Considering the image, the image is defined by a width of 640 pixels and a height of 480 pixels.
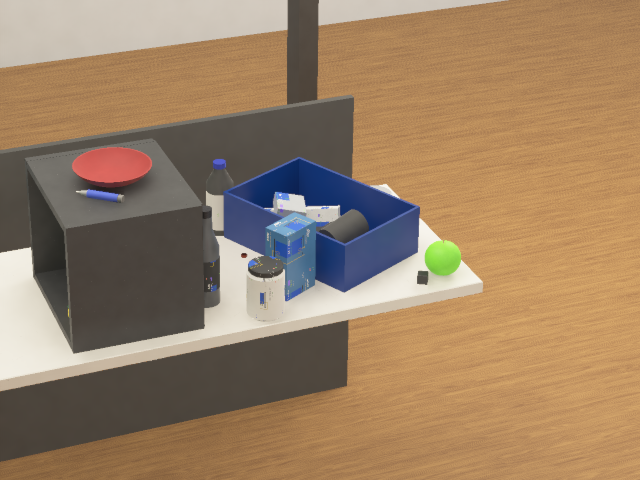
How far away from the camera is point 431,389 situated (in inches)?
199.32

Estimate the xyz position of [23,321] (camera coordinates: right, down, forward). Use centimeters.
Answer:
(-64.3, 17.7, 391.6)

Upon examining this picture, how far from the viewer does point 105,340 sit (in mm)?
3818

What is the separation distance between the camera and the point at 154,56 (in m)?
7.148

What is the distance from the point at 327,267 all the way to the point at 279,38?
3401mm

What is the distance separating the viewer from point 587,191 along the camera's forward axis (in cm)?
615.7

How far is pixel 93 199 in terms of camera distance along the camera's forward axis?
3.776 m

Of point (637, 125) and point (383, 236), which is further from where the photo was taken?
point (637, 125)

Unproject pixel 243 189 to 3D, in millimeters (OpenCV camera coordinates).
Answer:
(-180, -119, 4250)

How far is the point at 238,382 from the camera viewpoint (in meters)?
4.918

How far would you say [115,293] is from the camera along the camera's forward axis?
3.774 metres

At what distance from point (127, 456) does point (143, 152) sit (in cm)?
110.0

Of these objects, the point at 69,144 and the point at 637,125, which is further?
the point at 637,125

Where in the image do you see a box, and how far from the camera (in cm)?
(294,251), 396.5 cm

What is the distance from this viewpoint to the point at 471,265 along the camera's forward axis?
5692 millimetres

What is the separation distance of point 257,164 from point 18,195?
0.624 meters

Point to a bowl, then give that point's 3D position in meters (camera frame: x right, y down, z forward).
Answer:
(112, 166), at (-0.449, -0.159, 3.903)

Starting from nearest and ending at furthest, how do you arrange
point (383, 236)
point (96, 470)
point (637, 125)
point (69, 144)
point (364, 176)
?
point (383, 236) → point (69, 144) → point (96, 470) → point (364, 176) → point (637, 125)

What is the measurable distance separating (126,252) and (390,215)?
74.9cm
